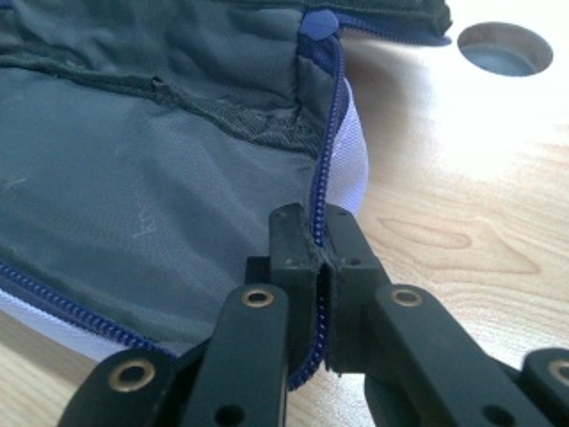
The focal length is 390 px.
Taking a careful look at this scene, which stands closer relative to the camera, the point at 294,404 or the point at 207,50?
the point at 294,404

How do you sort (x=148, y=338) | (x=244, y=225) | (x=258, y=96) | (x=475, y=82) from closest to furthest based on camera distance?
(x=148, y=338) → (x=244, y=225) → (x=258, y=96) → (x=475, y=82)

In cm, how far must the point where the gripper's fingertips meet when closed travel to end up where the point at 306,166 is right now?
3.3

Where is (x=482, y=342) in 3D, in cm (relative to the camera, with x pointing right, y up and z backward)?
(6.8, -4.5, -13.5)

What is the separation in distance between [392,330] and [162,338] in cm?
5.6

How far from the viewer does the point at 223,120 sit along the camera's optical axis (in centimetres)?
15.6

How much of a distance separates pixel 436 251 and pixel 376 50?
0.126 m

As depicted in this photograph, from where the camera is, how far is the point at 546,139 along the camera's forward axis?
18.1 cm

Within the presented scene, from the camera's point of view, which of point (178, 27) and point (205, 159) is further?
point (178, 27)

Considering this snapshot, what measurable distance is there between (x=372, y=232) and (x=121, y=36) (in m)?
0.142

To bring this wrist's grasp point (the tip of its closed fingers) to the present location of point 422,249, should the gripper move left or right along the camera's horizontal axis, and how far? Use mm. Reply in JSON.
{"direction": "right", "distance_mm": 48}

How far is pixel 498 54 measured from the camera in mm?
226

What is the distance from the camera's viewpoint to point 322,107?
144mm

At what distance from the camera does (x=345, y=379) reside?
12.9cm

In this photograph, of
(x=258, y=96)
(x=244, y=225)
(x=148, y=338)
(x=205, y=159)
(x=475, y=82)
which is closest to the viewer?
(x=148, y=338)

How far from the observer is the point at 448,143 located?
182 millimetres

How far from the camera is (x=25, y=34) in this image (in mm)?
179

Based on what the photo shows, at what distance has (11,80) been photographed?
17.5 cm

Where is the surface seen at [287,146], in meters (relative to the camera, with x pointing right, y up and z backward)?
(0.001, 0.025, -0.144)

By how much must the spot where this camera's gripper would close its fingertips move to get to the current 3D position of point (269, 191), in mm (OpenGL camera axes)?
(-11, 14, -14)

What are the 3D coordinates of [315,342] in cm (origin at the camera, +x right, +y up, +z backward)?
(0.6, -2.6, -7.7)

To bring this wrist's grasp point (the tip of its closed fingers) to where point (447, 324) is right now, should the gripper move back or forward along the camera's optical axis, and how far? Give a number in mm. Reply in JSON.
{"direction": "back", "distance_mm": 49}

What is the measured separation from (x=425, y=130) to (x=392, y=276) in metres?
0.079

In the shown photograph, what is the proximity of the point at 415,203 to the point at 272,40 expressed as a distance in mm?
89

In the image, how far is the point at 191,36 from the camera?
6.48 inches

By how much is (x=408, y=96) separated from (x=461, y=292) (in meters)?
0.104

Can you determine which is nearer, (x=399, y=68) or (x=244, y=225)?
(x=244, y=225)
